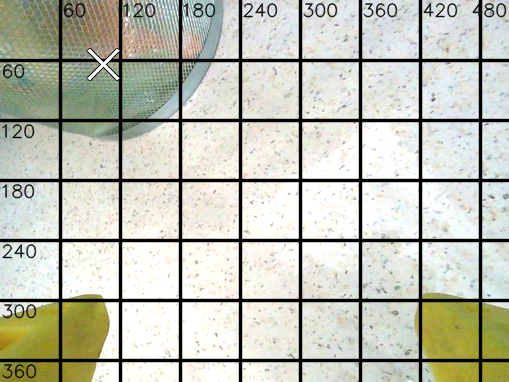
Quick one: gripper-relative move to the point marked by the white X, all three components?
left: 4 inches, up: 2 inches, forward: 6 inches
